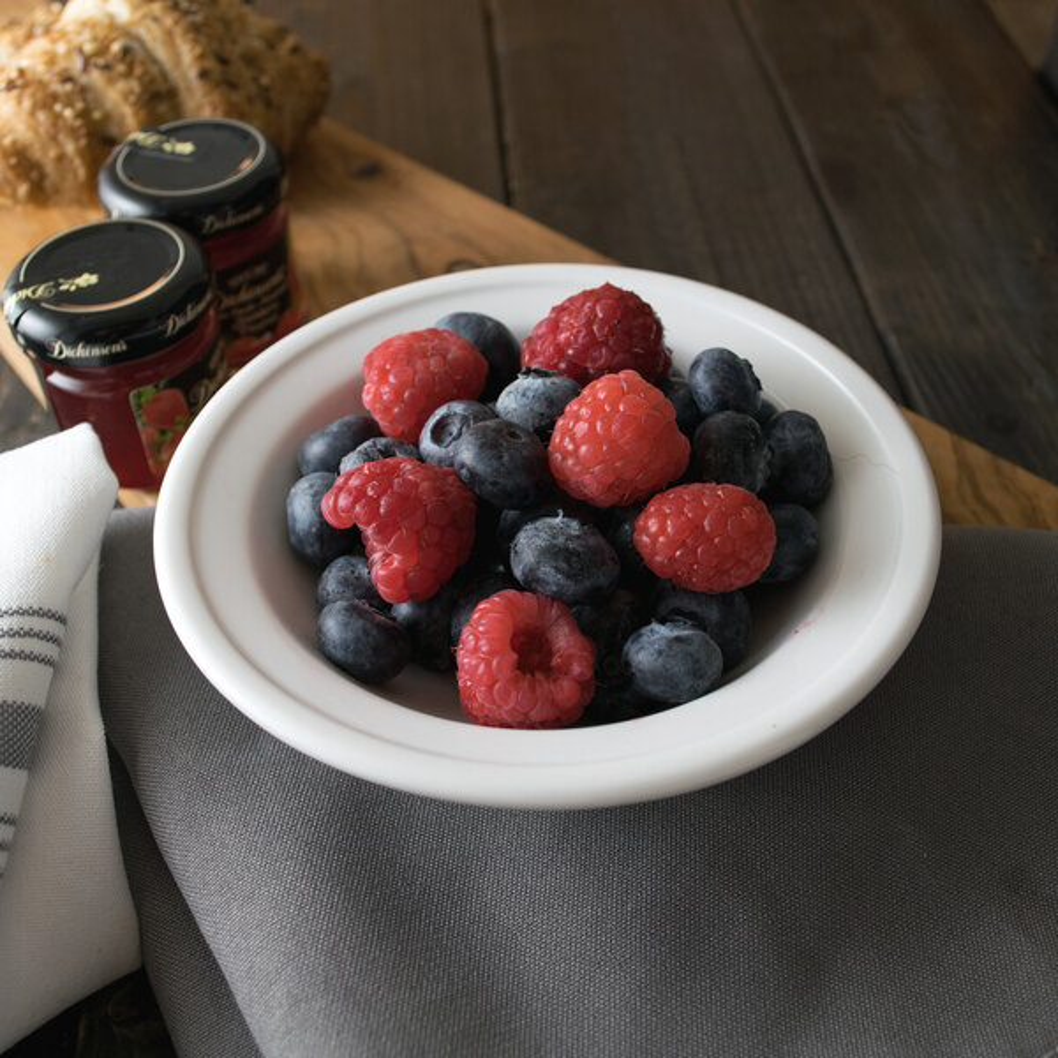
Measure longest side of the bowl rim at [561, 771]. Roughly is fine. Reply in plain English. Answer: close to 11cm
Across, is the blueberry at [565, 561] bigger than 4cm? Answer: no
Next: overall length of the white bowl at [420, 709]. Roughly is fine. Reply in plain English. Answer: It's 12cm long.
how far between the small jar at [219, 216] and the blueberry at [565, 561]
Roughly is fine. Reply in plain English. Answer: Just about 15cm.
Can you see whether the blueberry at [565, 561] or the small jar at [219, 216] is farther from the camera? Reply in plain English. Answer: It's the small jar.
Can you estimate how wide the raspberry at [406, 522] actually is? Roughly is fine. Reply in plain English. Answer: Around 2cm across.
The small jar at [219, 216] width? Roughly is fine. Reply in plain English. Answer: Somewhere near 4cm.
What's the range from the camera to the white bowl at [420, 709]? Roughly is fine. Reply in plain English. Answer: Roughly 26cm from the viewpoint.
